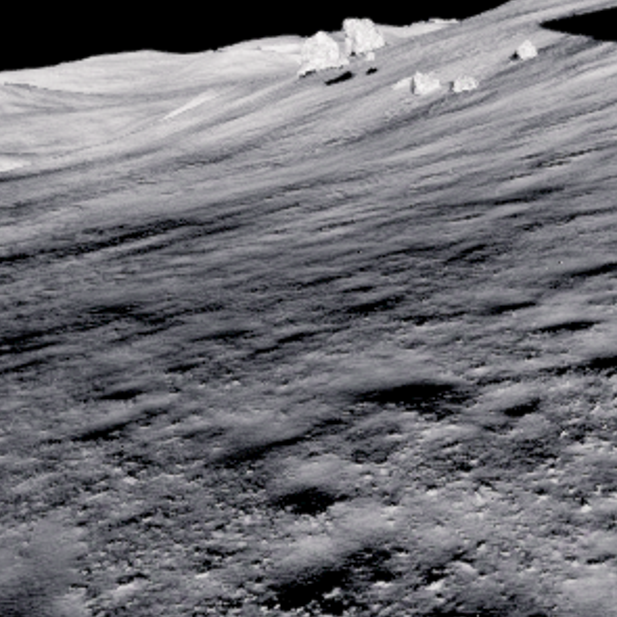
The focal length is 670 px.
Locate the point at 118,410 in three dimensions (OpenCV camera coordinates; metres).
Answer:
(-2.28, 1.23, 8.72)

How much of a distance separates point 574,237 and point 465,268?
204 cm

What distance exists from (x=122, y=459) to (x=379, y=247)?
7590 millimetres

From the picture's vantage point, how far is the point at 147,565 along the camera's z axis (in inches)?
218

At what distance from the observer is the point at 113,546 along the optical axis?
19.3ft

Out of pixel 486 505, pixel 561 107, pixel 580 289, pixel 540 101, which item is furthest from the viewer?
pixel 540 101

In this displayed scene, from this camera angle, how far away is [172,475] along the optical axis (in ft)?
22.4

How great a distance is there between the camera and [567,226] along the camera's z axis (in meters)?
11.7

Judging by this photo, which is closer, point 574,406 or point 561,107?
point 574,406

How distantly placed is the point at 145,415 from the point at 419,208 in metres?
9.94

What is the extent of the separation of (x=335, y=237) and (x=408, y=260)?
3698 millimetres

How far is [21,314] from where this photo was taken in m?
15.7

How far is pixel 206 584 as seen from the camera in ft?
17.0

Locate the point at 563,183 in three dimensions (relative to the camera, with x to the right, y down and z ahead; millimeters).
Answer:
(5996, -2951, 14858)

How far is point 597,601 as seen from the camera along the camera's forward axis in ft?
13.6

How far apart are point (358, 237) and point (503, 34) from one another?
151ft

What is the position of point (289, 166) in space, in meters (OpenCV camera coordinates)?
(-0.78, -7.22, 33.53)

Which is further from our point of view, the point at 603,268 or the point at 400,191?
the point at 400,191

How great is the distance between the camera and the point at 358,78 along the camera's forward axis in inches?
2429

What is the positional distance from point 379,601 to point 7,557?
335 cm

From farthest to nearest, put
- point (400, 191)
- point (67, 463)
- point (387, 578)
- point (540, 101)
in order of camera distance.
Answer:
1. point (540, 101)
2. point (400, 191)
3. point (67, 463)
4. point (387, 578)

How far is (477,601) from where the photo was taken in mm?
4387

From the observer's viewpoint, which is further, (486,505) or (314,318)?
(314,318)
